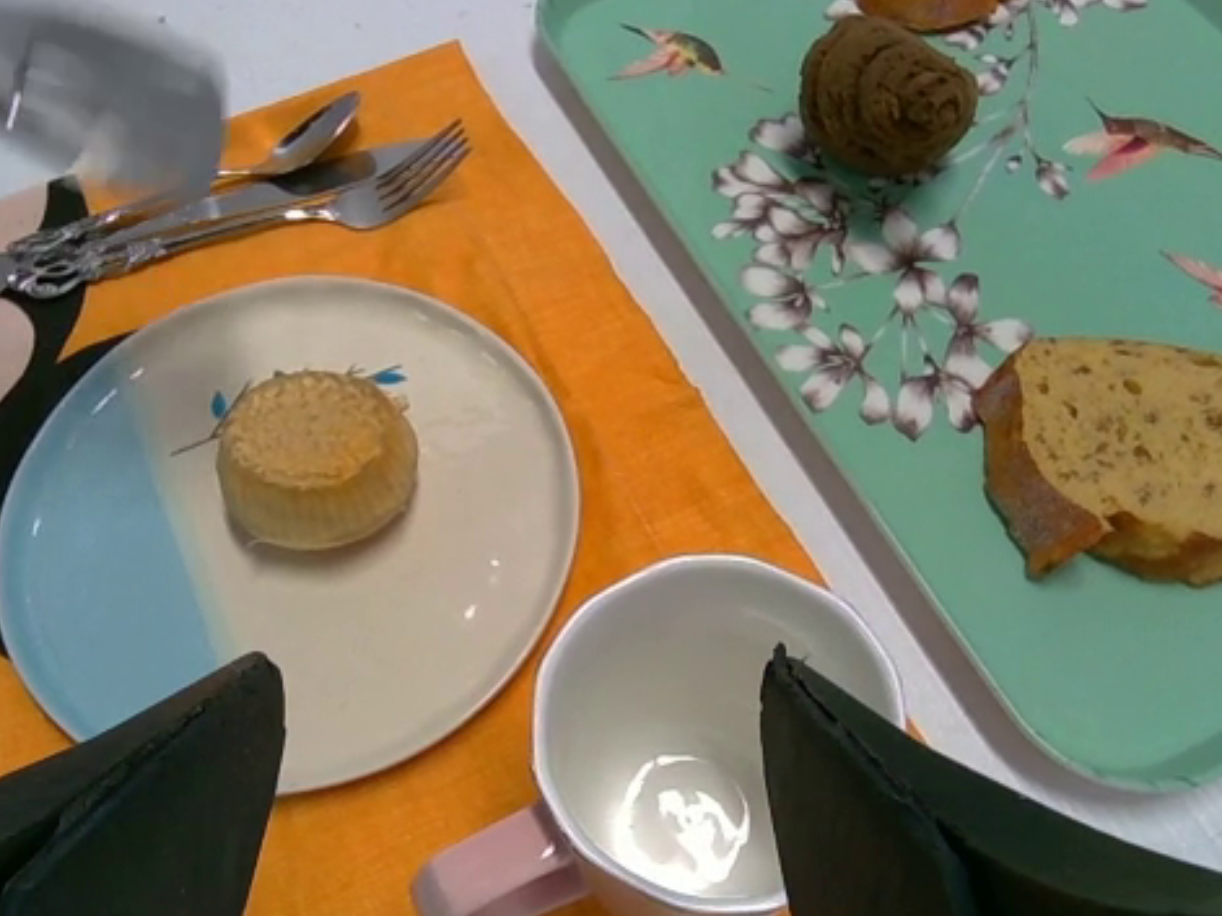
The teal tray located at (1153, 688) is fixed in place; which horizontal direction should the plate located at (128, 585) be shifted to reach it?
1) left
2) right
2
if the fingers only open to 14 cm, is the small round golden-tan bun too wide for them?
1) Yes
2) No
2
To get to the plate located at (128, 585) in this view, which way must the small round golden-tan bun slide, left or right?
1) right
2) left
2
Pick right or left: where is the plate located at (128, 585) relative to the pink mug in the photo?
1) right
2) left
2
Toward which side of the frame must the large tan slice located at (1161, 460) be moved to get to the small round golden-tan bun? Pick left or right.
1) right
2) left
2
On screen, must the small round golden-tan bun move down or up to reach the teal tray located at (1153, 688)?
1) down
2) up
1
